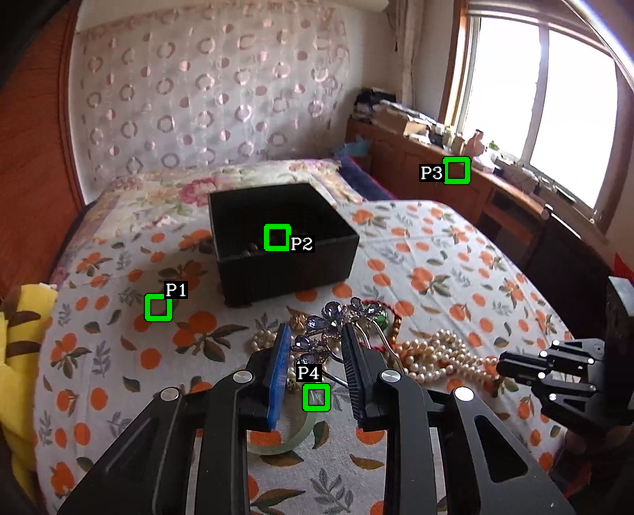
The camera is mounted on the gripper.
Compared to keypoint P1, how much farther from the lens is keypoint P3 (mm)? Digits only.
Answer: 980
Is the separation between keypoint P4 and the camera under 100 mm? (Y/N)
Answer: N
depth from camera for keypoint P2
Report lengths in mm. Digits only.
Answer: 282
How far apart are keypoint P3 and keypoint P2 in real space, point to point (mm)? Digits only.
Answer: 1362
